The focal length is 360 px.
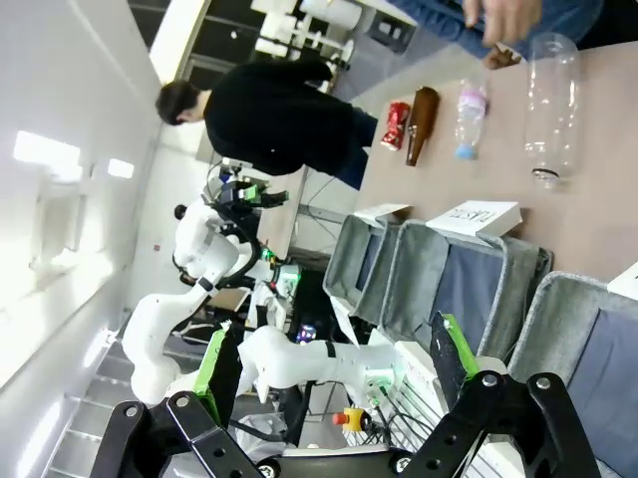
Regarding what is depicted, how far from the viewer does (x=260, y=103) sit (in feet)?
3.782

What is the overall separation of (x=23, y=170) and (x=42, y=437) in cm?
226.7

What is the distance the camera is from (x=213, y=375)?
4.26 inches

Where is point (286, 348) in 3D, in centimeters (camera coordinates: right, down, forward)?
(-9.1, 24.9, 85.5)

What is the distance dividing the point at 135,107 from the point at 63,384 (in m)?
3.226

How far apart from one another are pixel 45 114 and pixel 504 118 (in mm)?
2601

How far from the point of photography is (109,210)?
3696 mm

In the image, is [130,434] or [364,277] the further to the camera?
[364,277]

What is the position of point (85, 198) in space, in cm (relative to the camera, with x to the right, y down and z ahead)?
(-221.5, -43.9, 283.6)

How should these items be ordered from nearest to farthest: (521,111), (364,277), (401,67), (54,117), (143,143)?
(521,111) → (364,277) → (54,117) → (401,67) → (143,143)

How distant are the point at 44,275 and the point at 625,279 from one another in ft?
10.405

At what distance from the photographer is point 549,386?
84 mm

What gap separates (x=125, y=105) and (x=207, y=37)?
2477 millimetres

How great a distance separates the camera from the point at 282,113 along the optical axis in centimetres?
117.0

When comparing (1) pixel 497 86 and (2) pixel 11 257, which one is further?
(2) pixel 11 257

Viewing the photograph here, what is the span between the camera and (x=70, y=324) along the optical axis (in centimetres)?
289.9

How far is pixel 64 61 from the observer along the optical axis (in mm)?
1794

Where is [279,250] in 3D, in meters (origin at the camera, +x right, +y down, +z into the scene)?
(-0.245, 0.025, 1.993)

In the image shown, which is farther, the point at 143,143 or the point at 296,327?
the point at 143,143

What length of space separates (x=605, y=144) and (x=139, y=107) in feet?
15.532

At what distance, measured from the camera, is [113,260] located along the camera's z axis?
13.661ft

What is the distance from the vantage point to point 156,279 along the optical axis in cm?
541.2

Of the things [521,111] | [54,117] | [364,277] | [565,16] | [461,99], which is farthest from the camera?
[54,117]
